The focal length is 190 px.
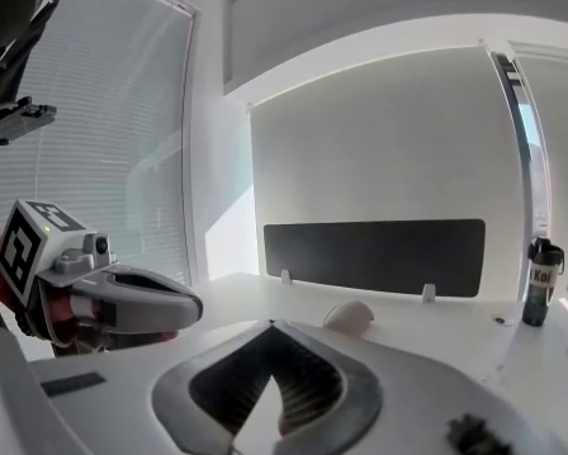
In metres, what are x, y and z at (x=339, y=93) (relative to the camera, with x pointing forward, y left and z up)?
(0.780, -0.266, 0.635)

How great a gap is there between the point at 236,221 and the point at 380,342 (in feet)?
2.86

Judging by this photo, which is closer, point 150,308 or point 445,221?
point 150,308

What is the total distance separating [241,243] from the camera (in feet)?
3.48

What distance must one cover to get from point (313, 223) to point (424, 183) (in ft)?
1.53

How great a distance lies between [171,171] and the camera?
2.422 ft

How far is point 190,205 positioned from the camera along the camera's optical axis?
810mm

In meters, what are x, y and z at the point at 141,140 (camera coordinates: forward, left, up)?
(0.624, 0.579, 0.356)

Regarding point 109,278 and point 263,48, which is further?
point 263,48

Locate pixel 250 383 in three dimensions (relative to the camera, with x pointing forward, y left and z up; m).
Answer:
(0.084, 0.017, -0.083)

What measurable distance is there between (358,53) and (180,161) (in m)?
0.95

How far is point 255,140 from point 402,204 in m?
0.85

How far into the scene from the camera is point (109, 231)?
54.5cm

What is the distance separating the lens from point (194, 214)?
32.62 inches

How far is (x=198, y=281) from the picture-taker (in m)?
0.83

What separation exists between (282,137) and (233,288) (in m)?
0.79

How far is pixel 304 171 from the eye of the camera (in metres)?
0.91

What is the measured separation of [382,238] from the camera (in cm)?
57.5

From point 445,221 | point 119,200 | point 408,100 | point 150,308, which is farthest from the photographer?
point 408,100

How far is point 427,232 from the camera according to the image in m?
0.50

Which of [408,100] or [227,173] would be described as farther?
[227,173]

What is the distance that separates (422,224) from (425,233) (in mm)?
28

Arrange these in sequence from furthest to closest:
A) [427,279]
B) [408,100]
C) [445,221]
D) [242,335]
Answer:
[408,100] → [427,279] → [445,221] → [242,335]
